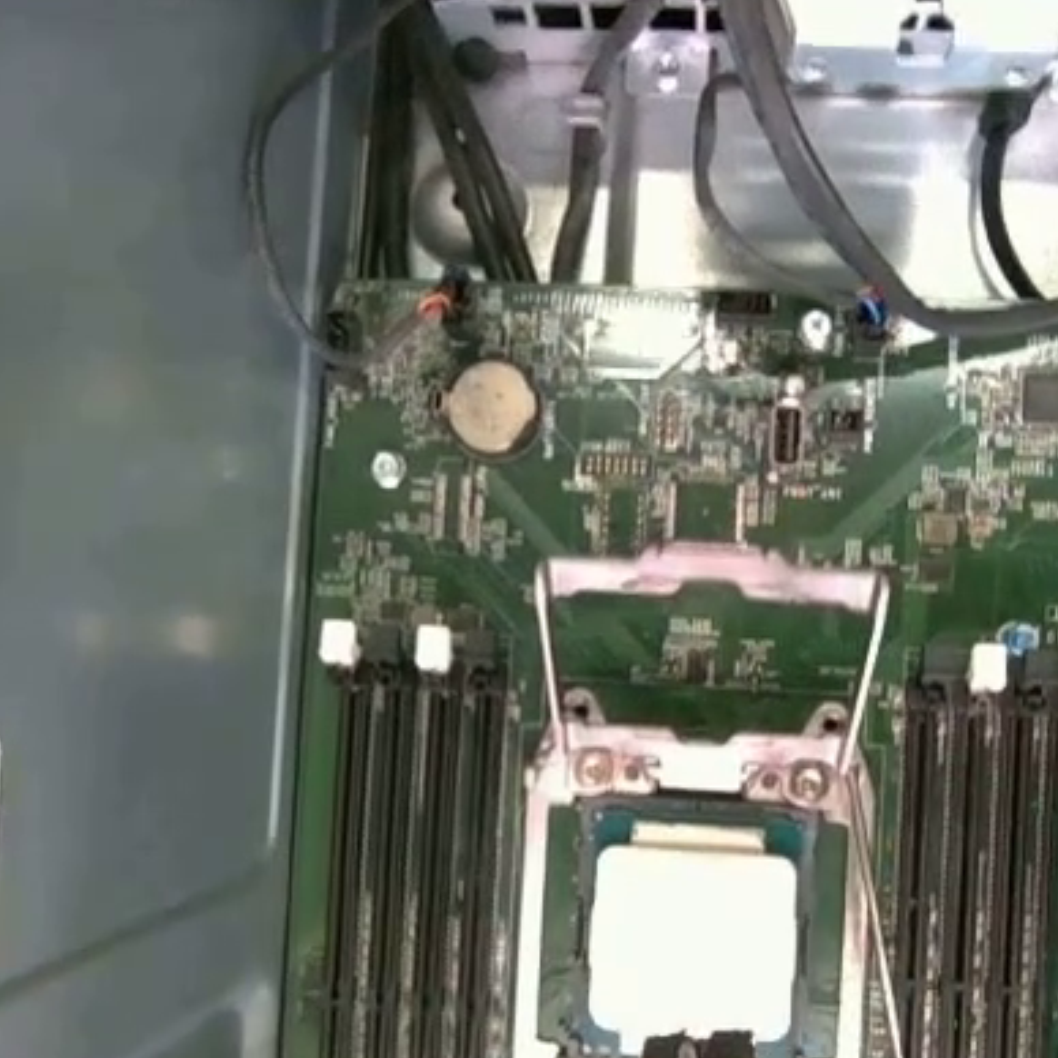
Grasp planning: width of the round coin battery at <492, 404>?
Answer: Around 1.9 centimeters across.
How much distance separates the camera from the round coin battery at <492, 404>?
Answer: Somewhere near 23.9 centimeters.
